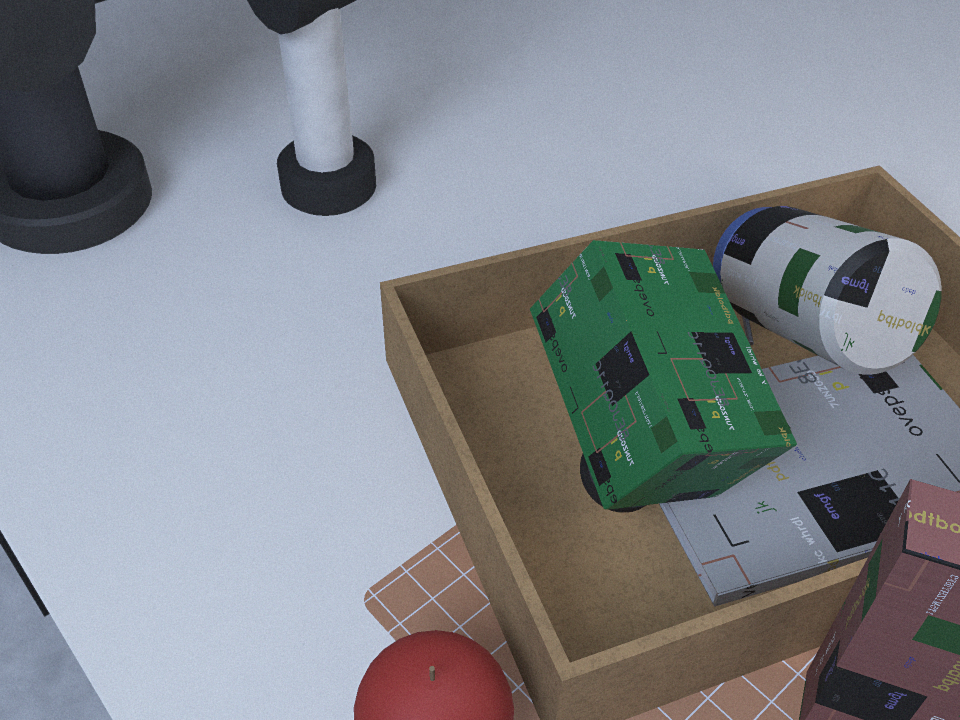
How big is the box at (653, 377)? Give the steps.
Real span ≈ 16.8 cm
Edge pixels: (590, 244), (710, 497)
Apparent span = √((710 − 590)² + (497 − 244)²) = 280 px
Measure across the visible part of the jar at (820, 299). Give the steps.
Real span ≈ 8.4 cm
Edge pixels: (806, 349), (844, 222)
Apparent span = √((844 − 806)² + (349 − 222)²) = 133 px
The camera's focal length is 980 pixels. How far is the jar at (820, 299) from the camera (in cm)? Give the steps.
Distance from the camera = focal length × real span / apparent span = 980 × 8.4 / 133 = 61.9 cm
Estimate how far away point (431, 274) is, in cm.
66.3
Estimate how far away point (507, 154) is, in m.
0.90
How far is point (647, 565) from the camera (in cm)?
59.0
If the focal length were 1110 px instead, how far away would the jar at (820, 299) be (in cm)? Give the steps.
Distance from the camera = focal length × real span / apparent span = 1110 × 8.4 / 133 = 70.1 cm
